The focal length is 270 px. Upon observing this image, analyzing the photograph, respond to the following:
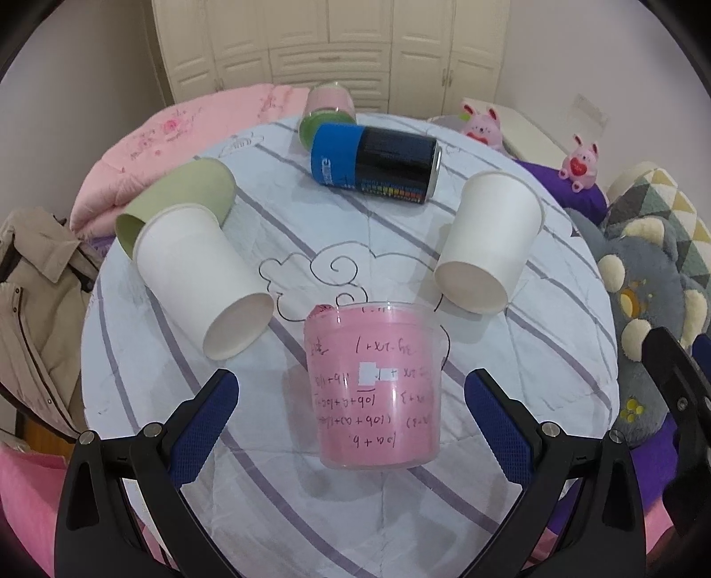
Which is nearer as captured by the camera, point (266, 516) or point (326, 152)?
point (266, 516)

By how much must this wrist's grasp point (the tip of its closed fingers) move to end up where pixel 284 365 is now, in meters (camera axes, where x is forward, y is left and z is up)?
(0.028, 0.039, -0.010)

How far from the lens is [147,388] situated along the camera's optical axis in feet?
0.47

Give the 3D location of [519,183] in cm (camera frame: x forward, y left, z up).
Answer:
(15.6, -12.0, 7.7)

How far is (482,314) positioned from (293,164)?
24.7 cm

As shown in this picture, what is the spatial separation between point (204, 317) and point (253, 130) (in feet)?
1.13

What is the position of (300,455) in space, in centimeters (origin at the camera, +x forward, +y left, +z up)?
(12.9, 2.7, -8.9)

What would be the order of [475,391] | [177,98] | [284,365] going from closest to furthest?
[475,391] < [284,365] < [177,98]

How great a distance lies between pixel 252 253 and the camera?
211 mm

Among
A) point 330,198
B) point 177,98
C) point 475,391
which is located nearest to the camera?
point 475,391

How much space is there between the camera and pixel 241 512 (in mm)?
106

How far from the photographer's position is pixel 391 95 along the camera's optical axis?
1506mm

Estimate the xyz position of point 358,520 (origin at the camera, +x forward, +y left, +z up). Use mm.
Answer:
(107, -5, -120)

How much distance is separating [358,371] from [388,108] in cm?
200.6

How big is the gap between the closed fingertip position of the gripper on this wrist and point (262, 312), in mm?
62

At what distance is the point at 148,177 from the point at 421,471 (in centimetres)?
92.9

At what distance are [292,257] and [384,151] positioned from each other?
0.379ft

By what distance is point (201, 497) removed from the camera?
0.11 m

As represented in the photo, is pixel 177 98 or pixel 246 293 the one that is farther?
pixel 177 98

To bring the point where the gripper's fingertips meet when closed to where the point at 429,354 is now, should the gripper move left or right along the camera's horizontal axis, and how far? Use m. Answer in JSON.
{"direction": "right", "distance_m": 0.035}

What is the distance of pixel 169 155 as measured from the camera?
649 mm

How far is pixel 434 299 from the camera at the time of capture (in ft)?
0.60

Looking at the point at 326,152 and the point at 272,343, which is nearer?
the point at 272,343

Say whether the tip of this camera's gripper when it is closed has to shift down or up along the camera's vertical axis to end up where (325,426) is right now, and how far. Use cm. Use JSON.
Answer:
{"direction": "down", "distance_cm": 2.0}

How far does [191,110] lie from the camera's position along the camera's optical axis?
0.91m

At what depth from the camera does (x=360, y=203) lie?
0.795 feet

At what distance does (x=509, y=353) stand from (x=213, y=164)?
0.28 metres
